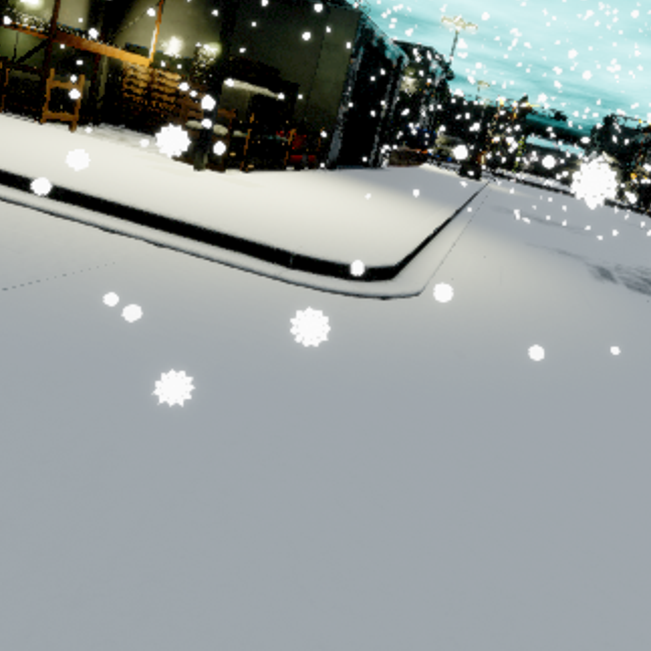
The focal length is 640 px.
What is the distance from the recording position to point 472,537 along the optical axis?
3328mm

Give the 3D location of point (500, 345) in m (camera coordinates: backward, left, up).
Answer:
(-6.58, -1.81, -0.18)

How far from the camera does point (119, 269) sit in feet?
20.5

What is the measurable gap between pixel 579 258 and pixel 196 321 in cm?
1213

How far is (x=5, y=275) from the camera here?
213 inches

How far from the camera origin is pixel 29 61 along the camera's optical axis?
1826 centimetres

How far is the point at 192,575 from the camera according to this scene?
272cm

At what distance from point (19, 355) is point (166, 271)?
247 cm

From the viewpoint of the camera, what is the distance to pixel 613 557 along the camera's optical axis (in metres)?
3.40

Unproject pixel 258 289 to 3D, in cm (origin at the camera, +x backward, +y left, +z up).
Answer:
(-659, 64, 41)

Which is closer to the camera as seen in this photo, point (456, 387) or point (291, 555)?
point (291, 555)

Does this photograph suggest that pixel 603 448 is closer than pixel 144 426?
No

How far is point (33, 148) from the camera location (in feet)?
34.0

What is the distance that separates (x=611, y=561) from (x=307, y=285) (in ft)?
14.2

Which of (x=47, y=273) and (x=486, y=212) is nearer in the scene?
(x=47, y=273)

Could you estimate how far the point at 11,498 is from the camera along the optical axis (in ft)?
9.62

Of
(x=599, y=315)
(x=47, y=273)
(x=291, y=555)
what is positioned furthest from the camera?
(x=599, y=315)

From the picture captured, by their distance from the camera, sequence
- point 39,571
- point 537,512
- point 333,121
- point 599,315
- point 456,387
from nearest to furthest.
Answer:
point 39,571 → point 537,512 → point 456,387 → point 599,315 → point 333,121

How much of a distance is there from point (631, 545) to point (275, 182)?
11072mm

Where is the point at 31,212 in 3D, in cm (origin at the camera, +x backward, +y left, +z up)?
(-753, 329, 133)

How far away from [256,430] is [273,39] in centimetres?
1813

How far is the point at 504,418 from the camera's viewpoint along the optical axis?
4.79 metres

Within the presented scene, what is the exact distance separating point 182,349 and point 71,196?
13.8 feet
